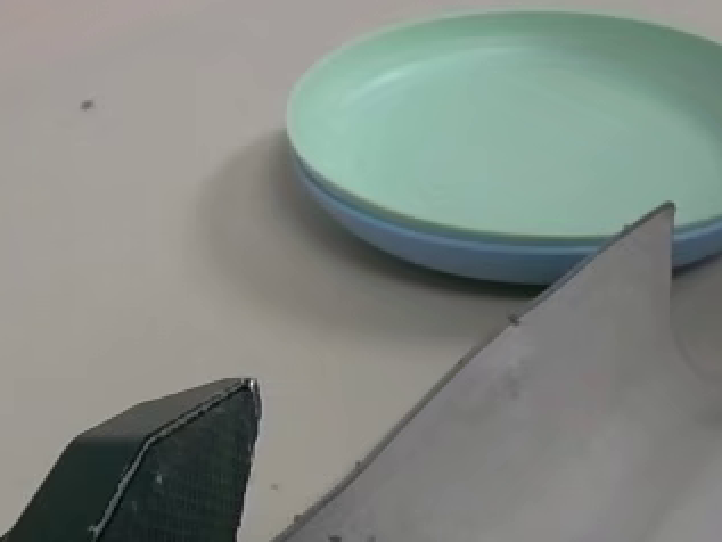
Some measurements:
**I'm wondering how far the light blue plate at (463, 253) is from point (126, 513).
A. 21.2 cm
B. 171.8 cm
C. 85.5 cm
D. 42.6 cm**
A. 21.2 cm

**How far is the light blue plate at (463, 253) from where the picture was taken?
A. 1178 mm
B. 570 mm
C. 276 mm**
C. 276 mm

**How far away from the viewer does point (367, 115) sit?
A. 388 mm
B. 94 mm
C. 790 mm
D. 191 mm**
A. 388 mm

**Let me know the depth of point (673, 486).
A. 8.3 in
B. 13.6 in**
A. 8.3 in

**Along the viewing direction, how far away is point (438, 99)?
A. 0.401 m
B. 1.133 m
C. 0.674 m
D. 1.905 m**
A. 0.401 m

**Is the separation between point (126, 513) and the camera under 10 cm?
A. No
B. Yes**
B. Yes

